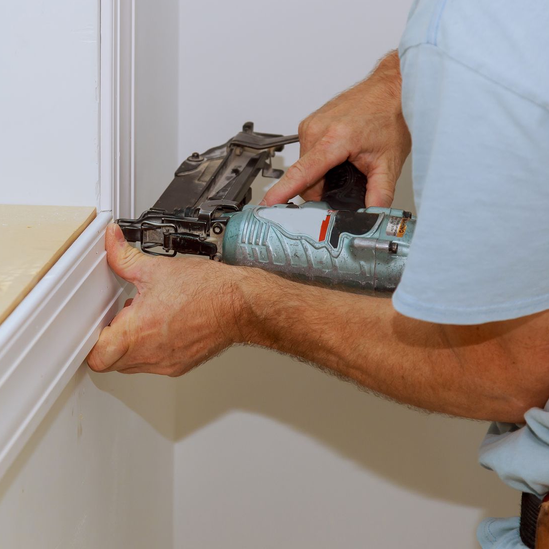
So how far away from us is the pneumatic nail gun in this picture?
~98.8cm.
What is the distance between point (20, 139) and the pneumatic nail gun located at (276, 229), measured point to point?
~27.1cm.
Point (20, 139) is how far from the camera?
~105.8cm.
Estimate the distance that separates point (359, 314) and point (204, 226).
~16.7cm.
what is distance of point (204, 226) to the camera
~100.3cm.
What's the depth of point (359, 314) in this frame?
~94.0cm.
